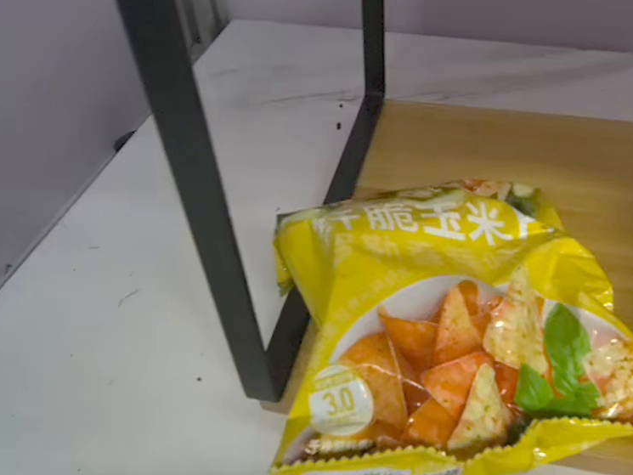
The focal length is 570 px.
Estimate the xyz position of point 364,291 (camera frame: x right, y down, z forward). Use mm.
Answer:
(15, 16, 167)

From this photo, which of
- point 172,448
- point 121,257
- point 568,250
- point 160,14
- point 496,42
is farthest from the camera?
point 496,42

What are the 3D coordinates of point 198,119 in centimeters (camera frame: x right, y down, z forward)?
(-2.4, -2.3, 13.0)

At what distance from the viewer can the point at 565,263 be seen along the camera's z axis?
18.3 cm

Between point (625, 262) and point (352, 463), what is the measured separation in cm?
15.7

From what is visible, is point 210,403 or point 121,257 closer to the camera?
point 210,403

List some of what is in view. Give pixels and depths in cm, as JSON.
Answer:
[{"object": "yellow chip packet", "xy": [463, 347], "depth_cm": 16.3}]

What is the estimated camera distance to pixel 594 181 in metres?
0.276

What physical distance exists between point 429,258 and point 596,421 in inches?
2.65

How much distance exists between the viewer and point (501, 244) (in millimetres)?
193

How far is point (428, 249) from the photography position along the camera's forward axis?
18.4cm

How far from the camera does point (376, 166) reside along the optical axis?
31.3cm

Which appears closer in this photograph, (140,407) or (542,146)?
(140,407)

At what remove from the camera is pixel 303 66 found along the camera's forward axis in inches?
16.48

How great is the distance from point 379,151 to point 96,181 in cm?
16.0

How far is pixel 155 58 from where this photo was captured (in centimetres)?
12.1

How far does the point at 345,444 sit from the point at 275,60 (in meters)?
0.325

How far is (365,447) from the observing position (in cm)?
15.2
